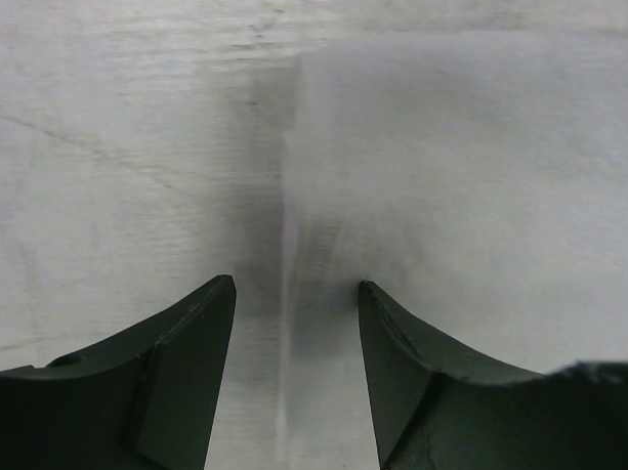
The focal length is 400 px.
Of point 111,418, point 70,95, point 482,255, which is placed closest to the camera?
point 111,418

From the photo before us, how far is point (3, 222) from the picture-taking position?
0.15 meters

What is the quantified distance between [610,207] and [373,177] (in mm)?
95

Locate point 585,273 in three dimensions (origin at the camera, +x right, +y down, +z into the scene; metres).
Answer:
(0.113, 0.016, 0.167)

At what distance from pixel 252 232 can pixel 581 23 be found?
135mm

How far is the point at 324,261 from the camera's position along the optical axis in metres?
0.16

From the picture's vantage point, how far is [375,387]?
11.2cm

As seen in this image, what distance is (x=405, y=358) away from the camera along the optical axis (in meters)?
0.08

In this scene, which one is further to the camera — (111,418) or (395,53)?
(395,53)

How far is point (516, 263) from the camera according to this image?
0.17m

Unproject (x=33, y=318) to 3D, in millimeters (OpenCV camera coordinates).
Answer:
(-117, 35, 163)

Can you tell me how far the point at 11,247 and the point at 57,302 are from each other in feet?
0.09

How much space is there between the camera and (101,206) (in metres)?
0.15

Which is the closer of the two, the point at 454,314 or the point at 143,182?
the point at 143,182

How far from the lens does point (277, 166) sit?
0.15 meters

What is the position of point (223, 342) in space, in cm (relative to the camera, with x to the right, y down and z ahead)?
(-3.1, 3.7, 13.6)

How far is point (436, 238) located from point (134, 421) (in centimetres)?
12.5

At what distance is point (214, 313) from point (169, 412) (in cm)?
4.0

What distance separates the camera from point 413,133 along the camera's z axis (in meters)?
0.15

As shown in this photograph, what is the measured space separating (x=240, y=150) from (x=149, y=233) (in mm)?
49

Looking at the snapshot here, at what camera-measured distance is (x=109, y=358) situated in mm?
74

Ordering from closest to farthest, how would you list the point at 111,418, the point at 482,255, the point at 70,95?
the point at 111,418 → the point at 70,95 → the point at 482,255
